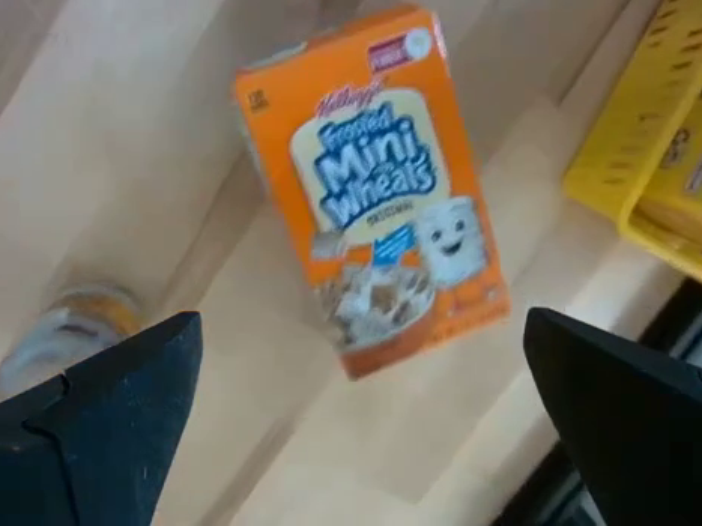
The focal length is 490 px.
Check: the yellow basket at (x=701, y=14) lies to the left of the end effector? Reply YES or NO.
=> NO.
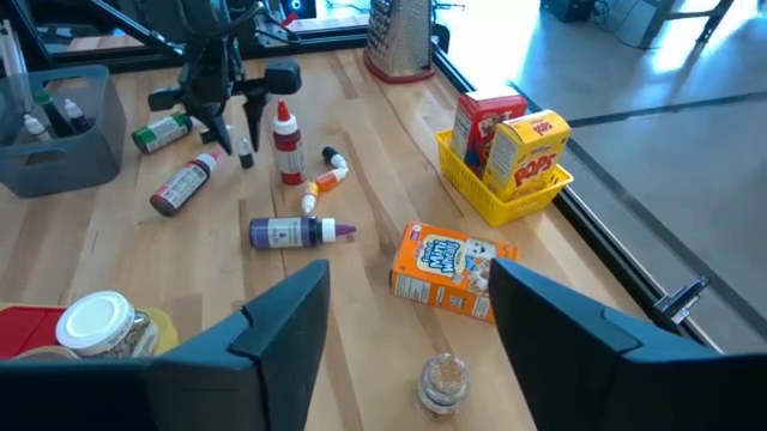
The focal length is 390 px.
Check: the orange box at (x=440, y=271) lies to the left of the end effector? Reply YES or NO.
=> NO.
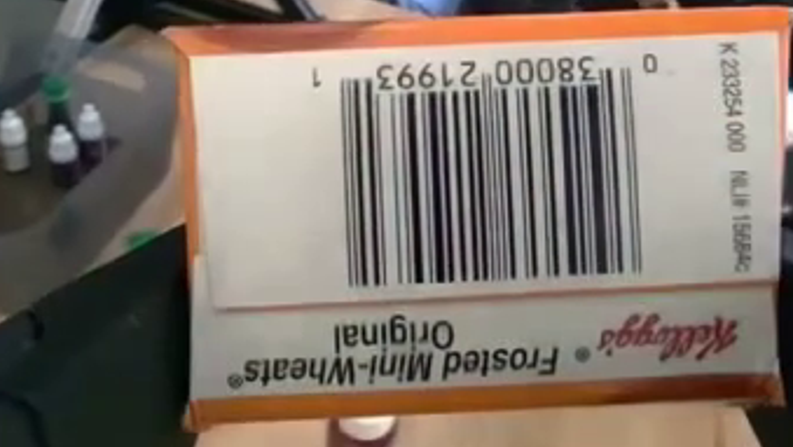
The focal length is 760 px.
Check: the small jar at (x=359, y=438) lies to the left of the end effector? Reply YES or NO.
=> YES.
